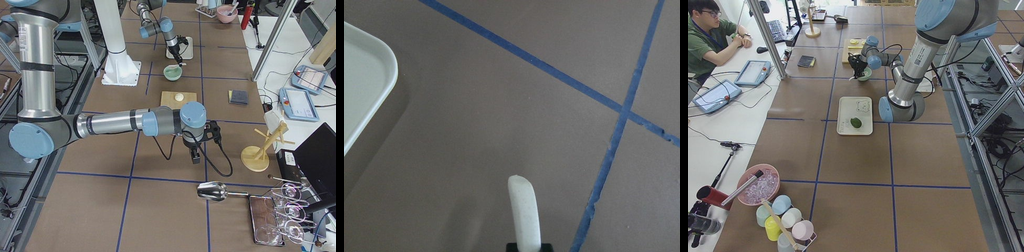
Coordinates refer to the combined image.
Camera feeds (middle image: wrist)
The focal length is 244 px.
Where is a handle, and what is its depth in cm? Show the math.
Pixel: (524, 213)
Edges: (512, 215), (538, 211)
Apparent size = √((538 - 512)² + (215 - 211)²) = 26 px
Physical size ≈ 1.6 cm
Distance from the camera = focal length · physical size / apparent size = 244 · 1.6 / 26 = 15.0 cm
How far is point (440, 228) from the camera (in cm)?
19.7
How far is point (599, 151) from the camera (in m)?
0.244
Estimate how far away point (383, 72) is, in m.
0.216
